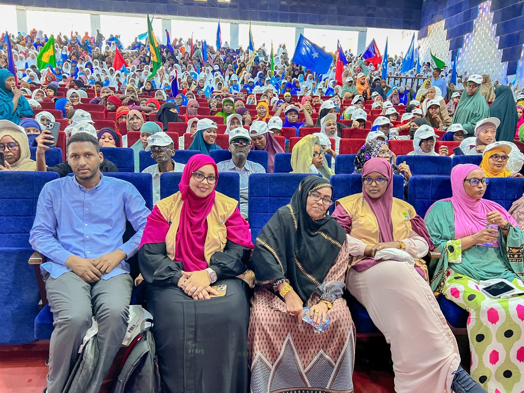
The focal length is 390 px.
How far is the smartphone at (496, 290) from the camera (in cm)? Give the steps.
Opposite edges: (485, 294), (511, 285)
Physical span across the line of sight ~ 13.2 cm
Span in pixels = sqrt((511 - 485)**2 + (294 - 285)**2) = 28 px
Depth = focal length * physical span / span in pixels = 390 * 13.2 / 28 = 183.9 cm
